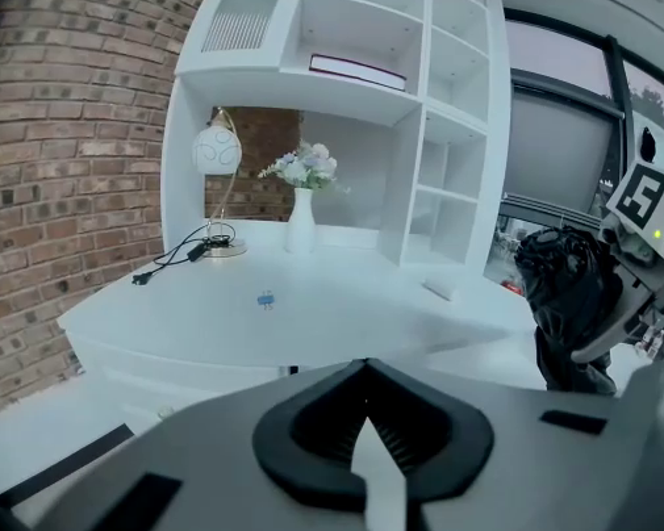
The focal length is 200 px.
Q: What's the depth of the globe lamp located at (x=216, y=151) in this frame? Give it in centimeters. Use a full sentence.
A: The distance from the camera to the globe lamp located at (x=216, y=151) is 41.1 cm.
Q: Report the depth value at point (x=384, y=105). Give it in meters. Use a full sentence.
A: Point (x=384, y=105) is at a depth of 0.494 m.
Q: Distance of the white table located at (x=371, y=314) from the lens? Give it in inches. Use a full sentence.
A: The range from the camera to the white table located at (x=371, y=314) is 12.5 in.
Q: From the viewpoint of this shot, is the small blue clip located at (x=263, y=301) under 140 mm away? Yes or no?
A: No
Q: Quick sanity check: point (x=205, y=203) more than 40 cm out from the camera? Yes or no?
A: Yes
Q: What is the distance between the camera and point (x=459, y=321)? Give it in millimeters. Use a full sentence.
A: From where the picture was taken, point (x=459, y=321) is about 302 mm away.
